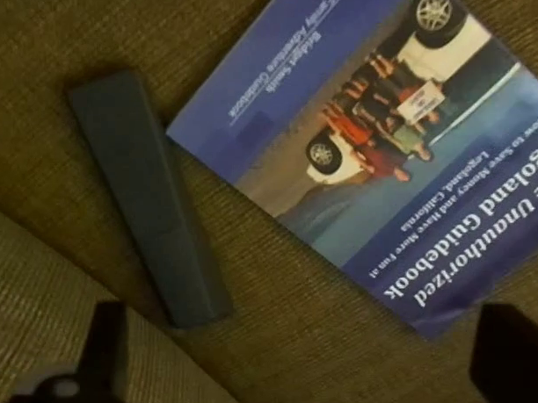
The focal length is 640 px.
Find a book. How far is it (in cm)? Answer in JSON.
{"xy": [372, 117], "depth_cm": 36.8}
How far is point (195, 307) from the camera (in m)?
0.41
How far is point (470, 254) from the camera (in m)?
0.41
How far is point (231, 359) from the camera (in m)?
0.45
